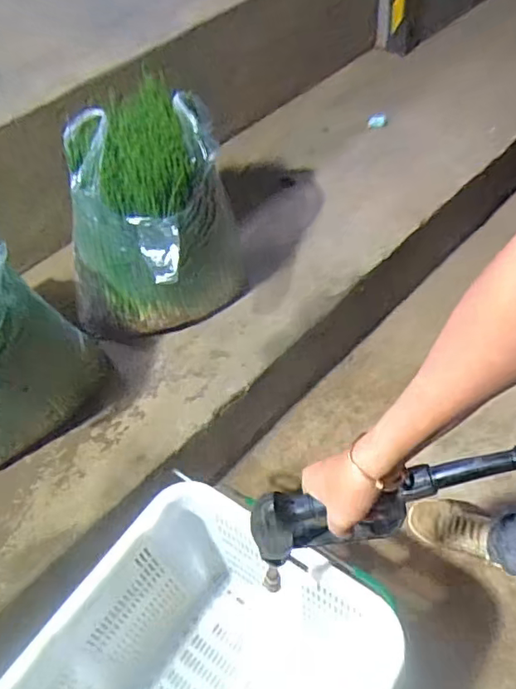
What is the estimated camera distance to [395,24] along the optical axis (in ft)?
6.12

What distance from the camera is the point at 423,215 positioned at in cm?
150.4

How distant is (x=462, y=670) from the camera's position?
1.02 metres

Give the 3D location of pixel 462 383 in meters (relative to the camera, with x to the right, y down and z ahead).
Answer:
(0.164, 0.032, 0.439)

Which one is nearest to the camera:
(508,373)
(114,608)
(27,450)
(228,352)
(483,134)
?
(508,373)

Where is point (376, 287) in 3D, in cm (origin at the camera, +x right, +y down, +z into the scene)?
(31.3, -15.1, 145.4)

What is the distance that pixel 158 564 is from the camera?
1.00 meters

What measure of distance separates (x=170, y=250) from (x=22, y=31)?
69.3cm

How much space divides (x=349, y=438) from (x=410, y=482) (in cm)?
84.0

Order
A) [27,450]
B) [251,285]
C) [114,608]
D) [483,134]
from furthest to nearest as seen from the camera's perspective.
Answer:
[483,134] → [251,285] → [27,450] → [114,608]

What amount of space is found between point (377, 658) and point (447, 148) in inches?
53.89

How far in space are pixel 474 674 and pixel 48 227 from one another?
4.603 feet

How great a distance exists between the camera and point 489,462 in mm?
532

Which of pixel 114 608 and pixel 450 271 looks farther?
pixel 450 271

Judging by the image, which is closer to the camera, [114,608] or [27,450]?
[114,608]

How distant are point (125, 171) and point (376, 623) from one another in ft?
3.21

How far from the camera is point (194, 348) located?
1.26m

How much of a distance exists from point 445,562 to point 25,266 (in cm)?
126.8

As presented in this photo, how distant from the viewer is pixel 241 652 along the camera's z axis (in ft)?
3.52

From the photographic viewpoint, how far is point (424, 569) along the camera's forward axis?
1.09 m

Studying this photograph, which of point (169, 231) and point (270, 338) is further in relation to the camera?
point (270, 338)

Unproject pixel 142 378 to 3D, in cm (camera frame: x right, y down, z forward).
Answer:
(-25.8, 7.7, 122.1)

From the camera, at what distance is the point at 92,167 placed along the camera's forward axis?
1.06 meters
